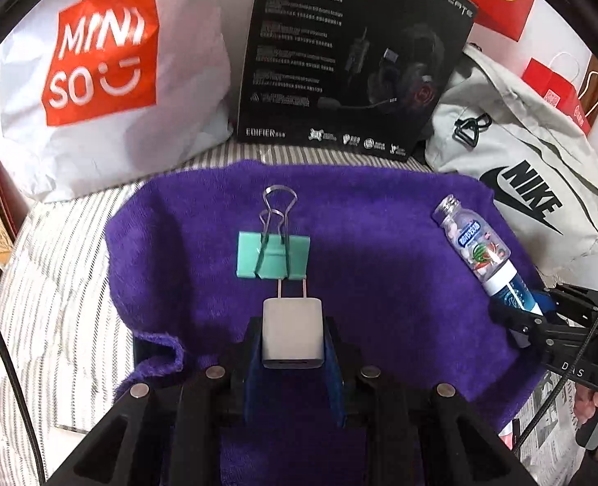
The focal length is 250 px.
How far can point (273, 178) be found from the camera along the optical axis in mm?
167

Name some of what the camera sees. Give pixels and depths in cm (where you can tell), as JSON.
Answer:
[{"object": "purple towel", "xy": [378, 287], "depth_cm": 16.2}, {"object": "black headset box", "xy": [353, 65], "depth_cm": 18.7}, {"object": "green binder clip", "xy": [273, 256], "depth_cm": 14.4}, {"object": "white USB charger", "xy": [293, 332], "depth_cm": 9.9}, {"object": "grey Nike bag", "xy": [530, 180]}, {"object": "clear candy bottle", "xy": [474, 240]}]

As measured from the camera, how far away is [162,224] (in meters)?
0.132

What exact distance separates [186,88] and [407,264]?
208 mm

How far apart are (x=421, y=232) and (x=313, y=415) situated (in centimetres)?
17.3

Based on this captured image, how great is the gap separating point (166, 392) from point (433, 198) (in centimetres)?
25.3

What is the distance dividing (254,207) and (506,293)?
21.3cm

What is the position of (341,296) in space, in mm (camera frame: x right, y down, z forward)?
(27, 33, 152)

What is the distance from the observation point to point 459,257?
0.198m

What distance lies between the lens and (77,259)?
5.17 inches

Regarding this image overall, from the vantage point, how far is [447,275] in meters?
0.182

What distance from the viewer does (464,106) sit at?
230mm

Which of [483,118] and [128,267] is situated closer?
[128,267]

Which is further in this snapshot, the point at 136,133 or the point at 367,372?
the point at 136,133

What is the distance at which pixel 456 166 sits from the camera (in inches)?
10.36

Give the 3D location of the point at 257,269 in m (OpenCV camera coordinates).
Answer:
(-0.024, 0.015, 0.144)

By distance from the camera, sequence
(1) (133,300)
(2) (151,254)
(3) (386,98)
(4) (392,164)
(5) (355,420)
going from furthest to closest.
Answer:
1. (4) (392,164)
2. (3) (386,98)
3. (2) (151,254)
4. (1) (133,300)
5. (5) (355,420)

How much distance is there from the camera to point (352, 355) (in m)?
0.084
